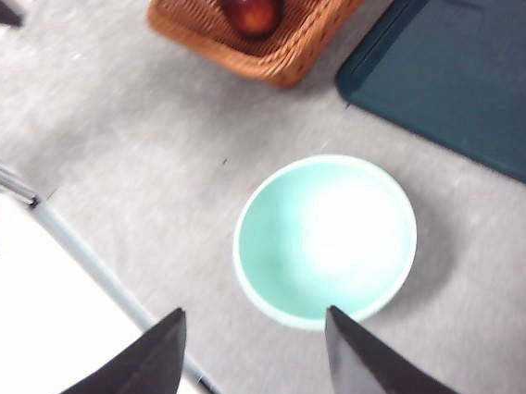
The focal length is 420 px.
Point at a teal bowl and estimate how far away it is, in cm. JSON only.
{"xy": [325, 236], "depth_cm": 33.1}
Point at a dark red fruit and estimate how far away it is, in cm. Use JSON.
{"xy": [256, 18], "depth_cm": 39.0}
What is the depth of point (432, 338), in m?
0.277
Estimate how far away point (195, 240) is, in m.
0.374
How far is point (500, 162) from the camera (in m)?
0.297
